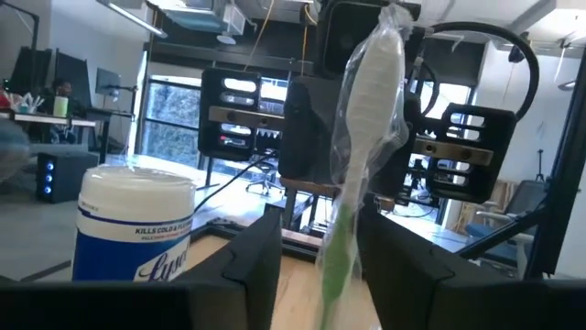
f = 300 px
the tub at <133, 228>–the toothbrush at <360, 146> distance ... 0.24 m
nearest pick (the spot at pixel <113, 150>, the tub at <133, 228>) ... the tub at <133, 228>
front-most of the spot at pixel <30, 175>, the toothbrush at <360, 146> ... the toothbrush at <360, 146>
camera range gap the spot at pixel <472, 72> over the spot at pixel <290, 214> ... 2.16 m
